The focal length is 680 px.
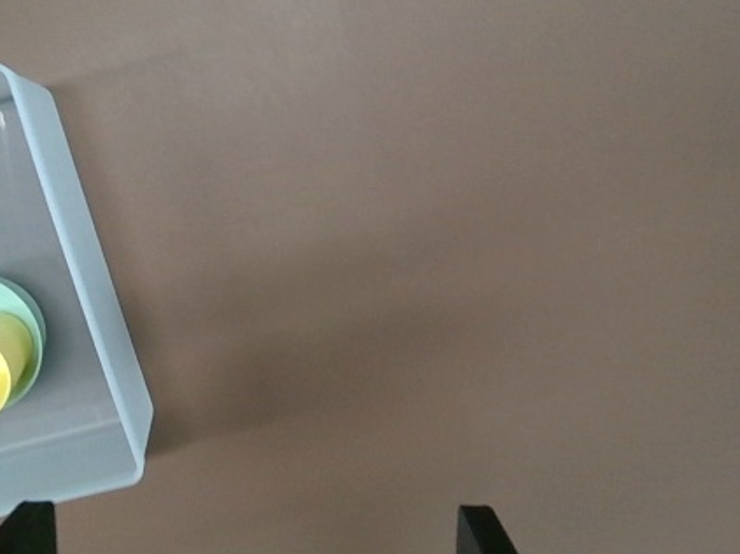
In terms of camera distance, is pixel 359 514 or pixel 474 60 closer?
pixel 474 60

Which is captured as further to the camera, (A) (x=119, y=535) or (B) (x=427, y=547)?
(B) (x=427, y=547)

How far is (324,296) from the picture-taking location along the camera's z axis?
0.599 metres

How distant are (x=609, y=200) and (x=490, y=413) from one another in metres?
0.219

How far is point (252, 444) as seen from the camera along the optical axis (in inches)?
24.49

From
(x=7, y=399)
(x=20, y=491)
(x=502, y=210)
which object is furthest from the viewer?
(x=502, y=210)

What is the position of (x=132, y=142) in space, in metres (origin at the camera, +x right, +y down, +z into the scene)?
(-0.199, -0.113, 0.547)

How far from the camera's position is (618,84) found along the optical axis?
590mm

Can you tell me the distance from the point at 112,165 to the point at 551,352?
423 mm

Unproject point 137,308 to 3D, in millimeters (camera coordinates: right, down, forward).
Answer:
(-205, 28, 580)

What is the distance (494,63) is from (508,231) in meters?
0.143

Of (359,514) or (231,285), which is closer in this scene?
(231,285)

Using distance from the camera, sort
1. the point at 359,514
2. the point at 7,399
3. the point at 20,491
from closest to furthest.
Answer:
the point at 7,399
the point at 20,491
the point at 359,514

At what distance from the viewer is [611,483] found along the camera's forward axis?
67.7 centimetres

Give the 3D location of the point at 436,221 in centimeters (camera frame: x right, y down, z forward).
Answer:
(5.6, -4.9, 59.6)

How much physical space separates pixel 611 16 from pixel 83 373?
54.8 centimetres

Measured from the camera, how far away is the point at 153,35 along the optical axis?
1.739 ft

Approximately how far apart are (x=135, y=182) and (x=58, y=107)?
0.286 ft

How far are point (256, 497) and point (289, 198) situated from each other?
0.283 m

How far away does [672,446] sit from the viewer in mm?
676

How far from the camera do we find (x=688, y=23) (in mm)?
586

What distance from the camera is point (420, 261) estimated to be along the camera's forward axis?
60.2 centimetres

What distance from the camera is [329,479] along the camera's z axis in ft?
2.098
